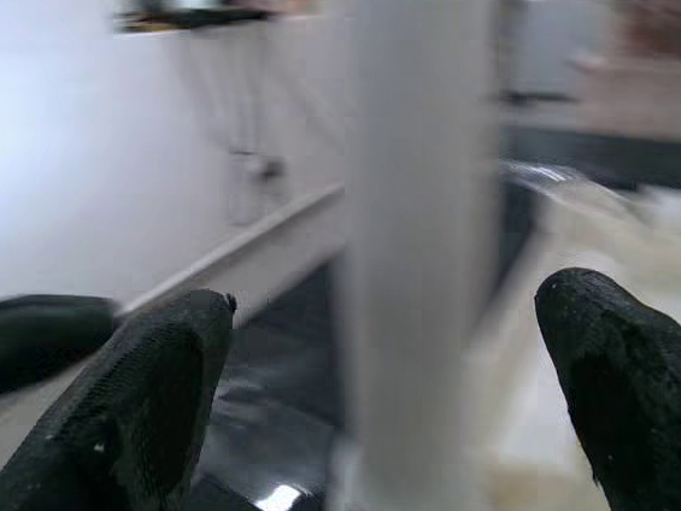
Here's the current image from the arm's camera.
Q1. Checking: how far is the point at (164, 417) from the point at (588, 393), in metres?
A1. 0.066 metres

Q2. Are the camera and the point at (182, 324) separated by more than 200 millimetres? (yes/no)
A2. No

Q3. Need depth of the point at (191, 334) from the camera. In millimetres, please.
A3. Looks like 79 millimetres.

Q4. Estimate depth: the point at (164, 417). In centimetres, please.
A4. It's 7.2 centimetres away.

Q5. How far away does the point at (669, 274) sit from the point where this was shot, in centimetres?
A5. About 32.0 centimetres.

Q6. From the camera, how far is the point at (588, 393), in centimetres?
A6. 7.8 centimetres, roughly.

